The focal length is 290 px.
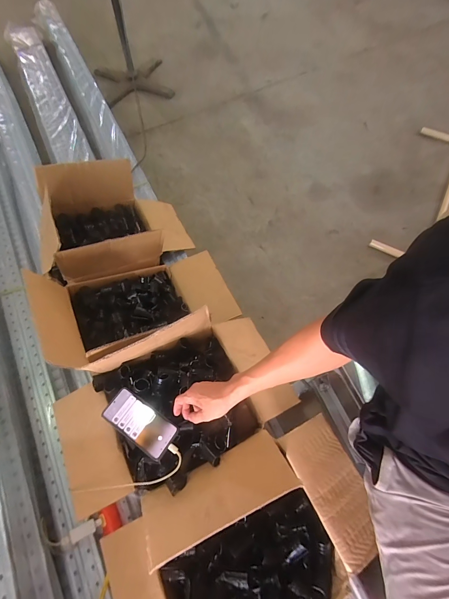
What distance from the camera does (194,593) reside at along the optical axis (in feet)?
1.635

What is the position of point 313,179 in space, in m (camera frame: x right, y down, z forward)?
(0.417, -0.564, 1.394)

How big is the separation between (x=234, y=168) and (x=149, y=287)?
85.7 cm

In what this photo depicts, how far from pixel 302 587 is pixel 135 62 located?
8.174 ft

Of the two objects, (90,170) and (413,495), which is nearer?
(413,495)

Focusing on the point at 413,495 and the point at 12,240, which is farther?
the point at 12,240

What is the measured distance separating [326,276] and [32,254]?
1122 millimetres

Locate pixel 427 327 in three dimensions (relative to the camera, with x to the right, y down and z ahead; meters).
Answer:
(0.141, 0.020, 0.206)

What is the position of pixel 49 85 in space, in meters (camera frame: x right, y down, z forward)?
(-0.930, -1.132, 1.542)

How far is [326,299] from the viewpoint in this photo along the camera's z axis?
3.594 ft

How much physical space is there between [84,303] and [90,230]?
309mm

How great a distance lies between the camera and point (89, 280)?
82.9 cm

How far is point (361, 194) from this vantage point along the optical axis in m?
1.364

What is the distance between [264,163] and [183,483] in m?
1.392

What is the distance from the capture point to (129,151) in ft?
4.191

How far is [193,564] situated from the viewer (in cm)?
53.7

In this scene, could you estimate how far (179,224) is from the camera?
3.522 ft

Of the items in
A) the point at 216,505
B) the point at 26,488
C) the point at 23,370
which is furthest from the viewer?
the point at 23,370

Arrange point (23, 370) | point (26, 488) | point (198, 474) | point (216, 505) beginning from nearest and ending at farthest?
point (216, 505), point (198, 474), point (26, 488), point (23, 370)

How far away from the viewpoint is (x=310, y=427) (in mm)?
654

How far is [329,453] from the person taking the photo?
63.5cm

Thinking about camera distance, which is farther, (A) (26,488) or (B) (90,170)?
(B) (90,170)

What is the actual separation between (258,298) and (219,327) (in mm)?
409
